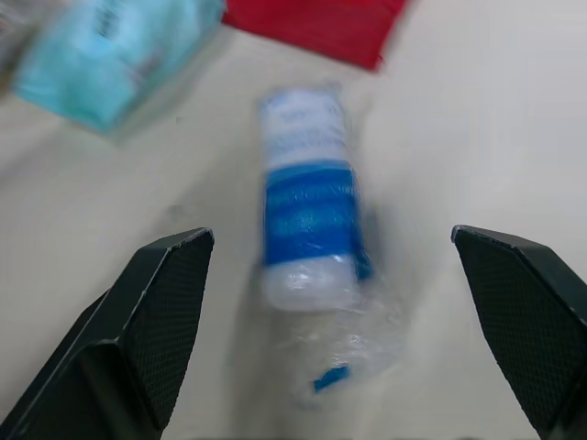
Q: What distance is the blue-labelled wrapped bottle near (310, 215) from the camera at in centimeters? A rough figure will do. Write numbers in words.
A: Twelve centimetres
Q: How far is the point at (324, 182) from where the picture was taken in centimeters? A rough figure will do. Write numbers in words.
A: Thirteen centimetres
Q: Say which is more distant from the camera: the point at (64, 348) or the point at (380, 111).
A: The point at (380, 111)
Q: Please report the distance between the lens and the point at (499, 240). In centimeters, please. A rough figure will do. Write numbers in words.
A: Eight centimetres
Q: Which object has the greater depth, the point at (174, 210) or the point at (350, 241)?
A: The point at (174, 210)
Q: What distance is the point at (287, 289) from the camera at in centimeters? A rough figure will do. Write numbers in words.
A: Eleven centimetres
